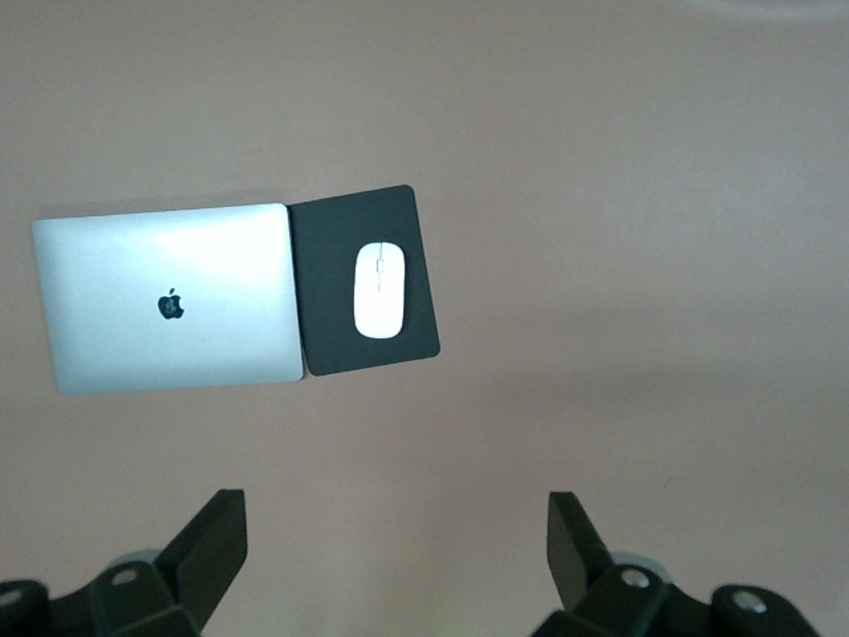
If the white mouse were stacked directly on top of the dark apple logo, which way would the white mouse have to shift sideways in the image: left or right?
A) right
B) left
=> B) left
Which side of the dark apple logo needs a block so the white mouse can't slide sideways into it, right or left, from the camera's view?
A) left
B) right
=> B) right
